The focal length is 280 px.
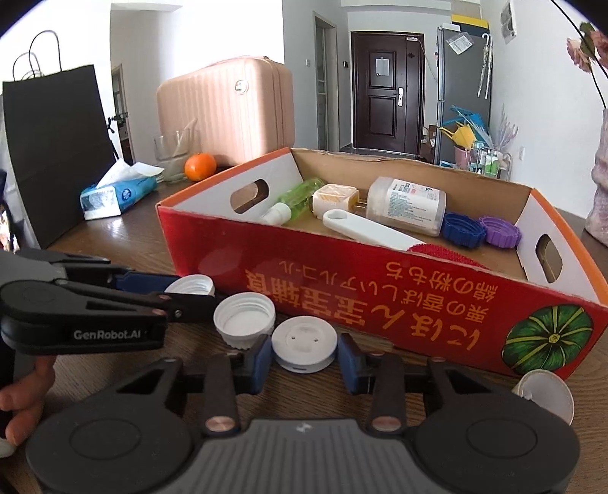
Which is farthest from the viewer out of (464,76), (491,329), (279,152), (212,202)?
(464,76)

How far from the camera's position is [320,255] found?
5.87 inches

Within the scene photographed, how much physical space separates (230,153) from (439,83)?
104.16 inches

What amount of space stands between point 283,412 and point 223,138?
1.722ft

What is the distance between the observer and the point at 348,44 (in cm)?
331.6

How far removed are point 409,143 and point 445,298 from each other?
467.2 cm

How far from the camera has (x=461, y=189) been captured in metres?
0.282

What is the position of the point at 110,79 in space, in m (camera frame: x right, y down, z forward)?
(-1.865, -1.874, 1.717)

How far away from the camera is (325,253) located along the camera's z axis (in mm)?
147

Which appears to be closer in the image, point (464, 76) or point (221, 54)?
point (464, 76)

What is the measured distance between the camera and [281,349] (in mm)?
158

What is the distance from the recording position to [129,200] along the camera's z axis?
0.408 metres

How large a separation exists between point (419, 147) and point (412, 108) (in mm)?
648

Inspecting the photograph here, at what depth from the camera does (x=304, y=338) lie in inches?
6.44

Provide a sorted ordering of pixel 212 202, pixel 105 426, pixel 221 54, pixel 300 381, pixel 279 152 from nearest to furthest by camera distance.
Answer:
pixel 105 426 < pixel 300 381 < pixel 212 202 < pixel 279 152 < pixel 221 54

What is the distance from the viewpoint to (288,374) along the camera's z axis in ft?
0.507

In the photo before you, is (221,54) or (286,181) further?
(221,54)

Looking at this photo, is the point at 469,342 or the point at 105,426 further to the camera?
the point at 469,342

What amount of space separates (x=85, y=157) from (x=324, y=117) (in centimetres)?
361.2

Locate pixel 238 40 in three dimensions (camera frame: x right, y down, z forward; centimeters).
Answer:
(-66.7, -236.8, 205.9)

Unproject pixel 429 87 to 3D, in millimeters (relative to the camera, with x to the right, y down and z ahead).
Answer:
(1902, -2841, 3297)

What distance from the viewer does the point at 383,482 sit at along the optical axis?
0.127ft

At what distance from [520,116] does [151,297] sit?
2.074m
